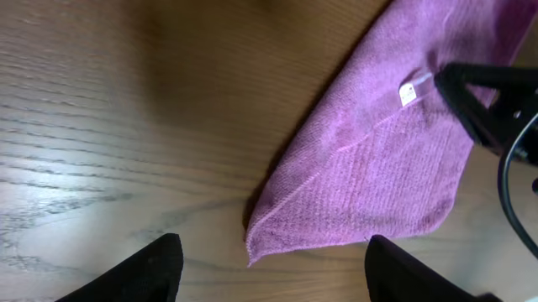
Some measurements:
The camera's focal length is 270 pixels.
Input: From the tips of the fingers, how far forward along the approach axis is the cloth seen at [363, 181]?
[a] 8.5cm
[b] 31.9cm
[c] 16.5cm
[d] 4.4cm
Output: c
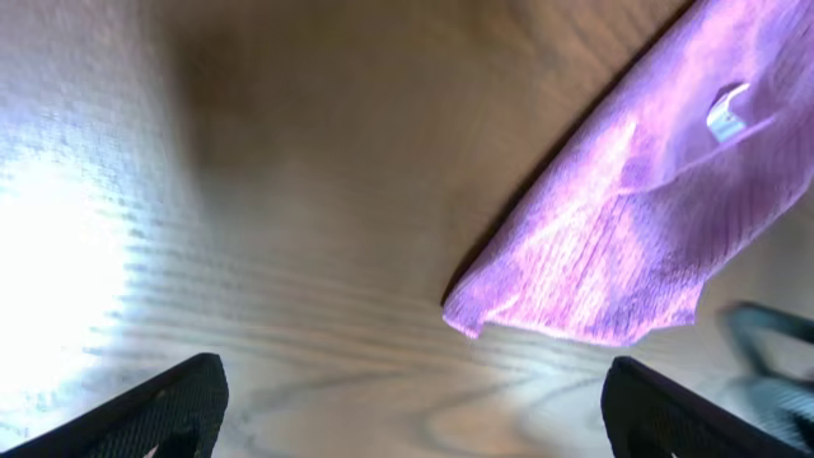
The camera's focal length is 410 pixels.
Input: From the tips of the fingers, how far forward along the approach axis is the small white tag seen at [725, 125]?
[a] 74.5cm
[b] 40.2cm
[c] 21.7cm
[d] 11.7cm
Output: c
